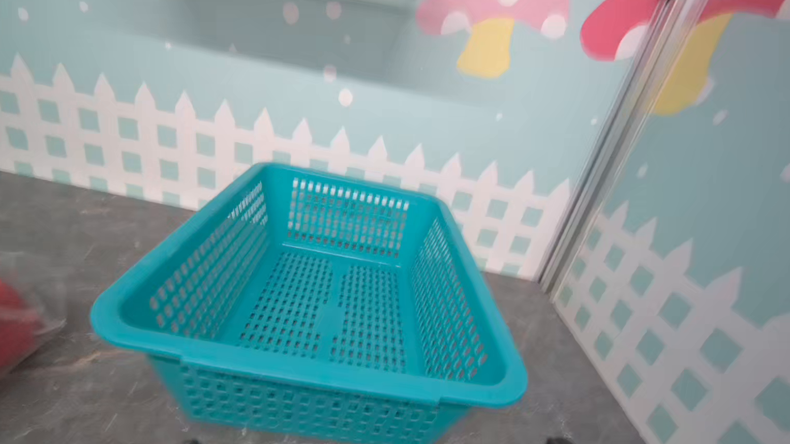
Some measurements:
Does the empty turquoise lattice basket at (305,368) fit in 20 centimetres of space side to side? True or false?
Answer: false
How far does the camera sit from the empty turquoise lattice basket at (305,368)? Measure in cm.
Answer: approximately 19.1 centimetres
